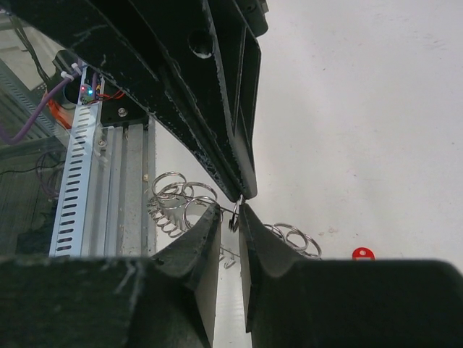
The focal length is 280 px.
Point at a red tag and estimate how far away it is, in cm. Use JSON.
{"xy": [362, 253], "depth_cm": 30.6}
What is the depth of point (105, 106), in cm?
43.0
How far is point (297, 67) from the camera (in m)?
0.455
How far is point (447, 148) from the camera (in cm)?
36.6
